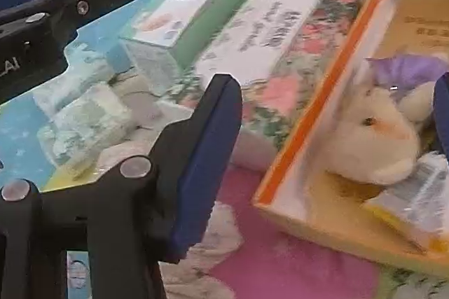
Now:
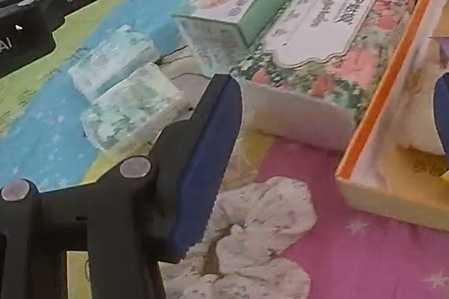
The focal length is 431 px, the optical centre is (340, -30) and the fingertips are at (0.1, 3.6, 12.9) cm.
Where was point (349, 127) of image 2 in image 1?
[271, 153]
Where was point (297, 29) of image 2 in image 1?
[226, 53]
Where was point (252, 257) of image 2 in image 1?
[177, 275]
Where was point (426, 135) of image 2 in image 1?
[352, 162]
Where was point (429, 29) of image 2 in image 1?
[369, 49]
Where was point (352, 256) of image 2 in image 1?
[275, 279]
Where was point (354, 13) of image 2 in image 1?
[282, 37]
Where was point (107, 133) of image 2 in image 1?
[60, 150]
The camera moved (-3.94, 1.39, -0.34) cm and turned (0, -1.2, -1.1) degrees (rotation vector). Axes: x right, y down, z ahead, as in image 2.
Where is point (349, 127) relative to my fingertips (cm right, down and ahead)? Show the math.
Match in image 1: (271, 153)
Lens distortion: too large to triangulate
Depth by eye ~ 21.8 cm
Right of the camera ~ 0.4 cm
Down from the camera ~ 8.3 cm
From the fingertips = (right, down, depth) - fingertips = (0.4, 8.3, 21.8) - (0.1, 3.6, 12.9) = (0.3, 4.7, 8.9) cm
Between the fingers? no
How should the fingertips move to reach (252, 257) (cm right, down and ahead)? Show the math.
Match in image 1: (177, 275)
Lens distortion: too large to triangulate
Depth by eye ~ 17.0 cm
Right of the camera ~ -4.2 cm
Down from the camera ~ 13.7 cm
From the fingertips = (right, down, depth) - fingertips = (-4.2, 13.7, 17.0) - (0.1, 3.6, 12.9) = (-4.3, 10.1, 4.1) cm
Between the fingers? no
